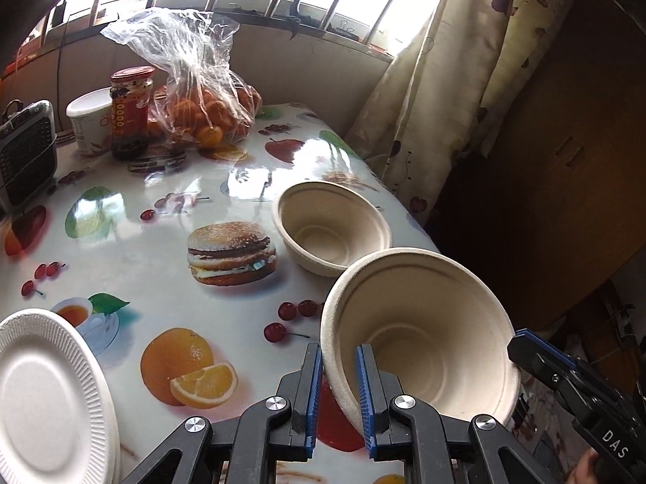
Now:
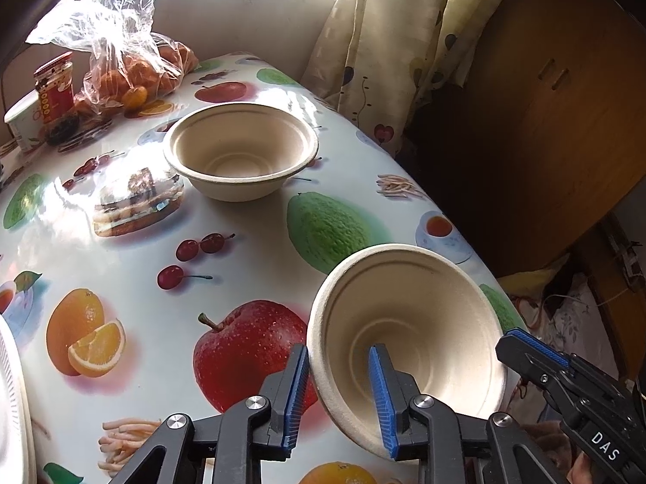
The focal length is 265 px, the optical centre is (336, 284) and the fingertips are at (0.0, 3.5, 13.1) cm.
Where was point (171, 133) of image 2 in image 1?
[277, 203]
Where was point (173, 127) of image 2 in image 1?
[277, 196]
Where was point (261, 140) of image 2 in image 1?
[341, 220]
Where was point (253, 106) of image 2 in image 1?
[338, 189]
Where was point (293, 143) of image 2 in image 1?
[370, 231]
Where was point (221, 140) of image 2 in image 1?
[309, 213]
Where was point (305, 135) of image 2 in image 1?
[380, 227]
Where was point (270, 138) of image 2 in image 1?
[349, 220]
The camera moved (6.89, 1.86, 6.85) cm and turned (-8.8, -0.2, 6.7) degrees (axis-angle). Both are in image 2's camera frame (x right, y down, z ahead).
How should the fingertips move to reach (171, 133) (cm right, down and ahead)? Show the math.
In image 1: (277, 203)
Lens distortion: too large to triangulate
Depth by eye ≈ 16.0 cm
Right of the camera ≈ -13.6 cm
Down from the camera ≈ -12.4 cm
Offset = (right, down, depth) - fingertips = (-13.6, -12.4, 16.0) - (0.0, 3.5, 13.1) = (-13.6, -15.9, 2.9) cm
Would the fingertips close on that exact spot? no
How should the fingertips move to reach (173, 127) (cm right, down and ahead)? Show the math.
In image 1: (277, 196)
Lens distortion: too large to triangulate
Depth by eye ≈ 16.4 cm
Right of the camera ≈ -13.8 cm
Down from the camera ≈ -13.3 cm
Offset = (right, down, depth) - fingertips = (-13.8, -13.3, 16.4) - (0.0, 3.5, 13.1) = (-13.8, -16.8, 3.3) cm
Would the fingertips close on that exact spot? no
